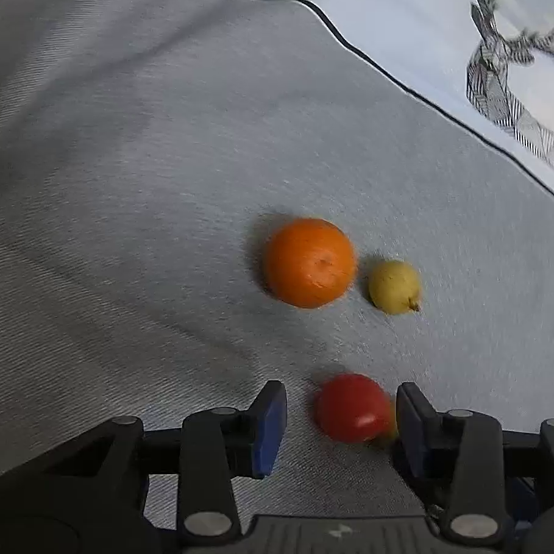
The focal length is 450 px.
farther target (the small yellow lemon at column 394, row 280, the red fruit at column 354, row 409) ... small yellow lemon
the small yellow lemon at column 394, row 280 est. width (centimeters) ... 2.6
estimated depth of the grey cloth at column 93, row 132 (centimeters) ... 17.3
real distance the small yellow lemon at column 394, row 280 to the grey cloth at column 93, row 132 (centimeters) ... 15.8
